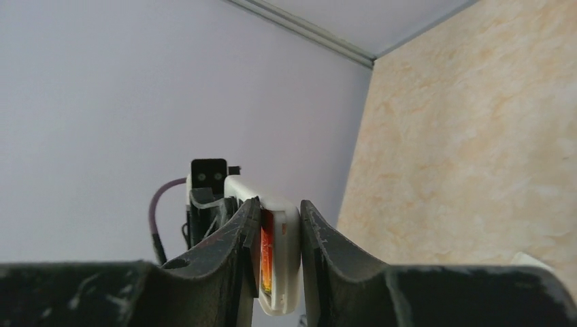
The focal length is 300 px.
From where this photo was taken, how far away is the spot at [90, 196], in centimeters? No need to be exact. 61 centimeters
please estimate depth for the spot at [327, 193]
I need it in centimeters. No need to be exact. 80 centimeters
Find the real distance, not the image one, between the spot at [186, 90] and the spot at [531, 263]. I need it in centimeters. No need to be exact. 68 centimeters
